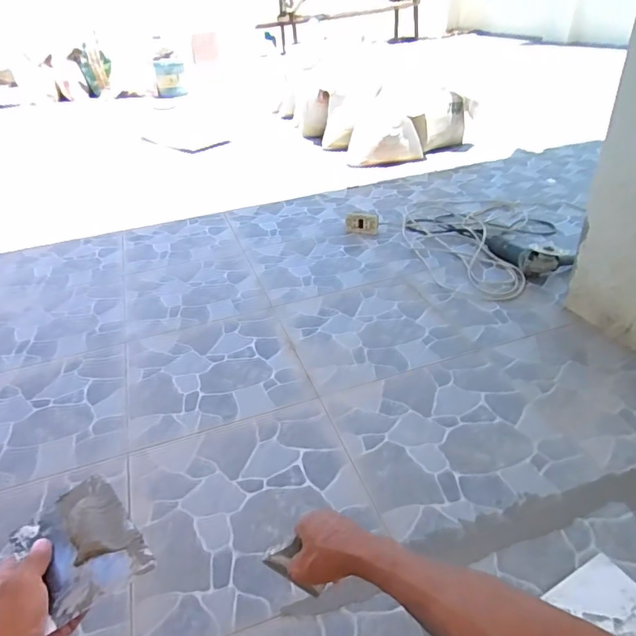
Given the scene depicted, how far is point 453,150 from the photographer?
251.1 centimetres

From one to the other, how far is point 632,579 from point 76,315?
1.40m

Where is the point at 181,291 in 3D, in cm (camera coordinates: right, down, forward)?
(-41.3, -8.0, 147.5)

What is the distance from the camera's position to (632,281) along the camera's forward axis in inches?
42.02

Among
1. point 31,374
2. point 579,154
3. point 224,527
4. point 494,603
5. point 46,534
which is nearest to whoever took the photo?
point 494,603

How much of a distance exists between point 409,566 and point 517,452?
0.57 m

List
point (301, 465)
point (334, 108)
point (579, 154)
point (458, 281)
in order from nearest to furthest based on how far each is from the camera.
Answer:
point (301, 465) < point (458, 281) < point (579, 154) < point (334, 108)

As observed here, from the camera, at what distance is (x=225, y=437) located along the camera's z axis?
97.8cm

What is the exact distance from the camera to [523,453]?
899 mm

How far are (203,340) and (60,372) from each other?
348 mm

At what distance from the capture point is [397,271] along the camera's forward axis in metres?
1.49

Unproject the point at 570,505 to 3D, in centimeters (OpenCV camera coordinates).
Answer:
(42.2, 31.4, 81.5)

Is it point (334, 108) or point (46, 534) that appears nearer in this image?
point (46, 534)

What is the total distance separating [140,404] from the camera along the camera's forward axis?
3.526ft

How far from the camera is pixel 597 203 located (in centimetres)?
111.6

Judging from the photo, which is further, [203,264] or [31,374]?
[203,264]

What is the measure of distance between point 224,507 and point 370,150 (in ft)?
6.06

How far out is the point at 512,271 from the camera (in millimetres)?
1431

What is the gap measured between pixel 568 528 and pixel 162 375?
878mm

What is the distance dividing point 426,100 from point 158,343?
1.79m

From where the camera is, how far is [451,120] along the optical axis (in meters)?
2.36

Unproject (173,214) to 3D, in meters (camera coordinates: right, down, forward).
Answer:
(-0.771, -0.551, 2.606)

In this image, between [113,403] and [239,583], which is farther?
[113,403]
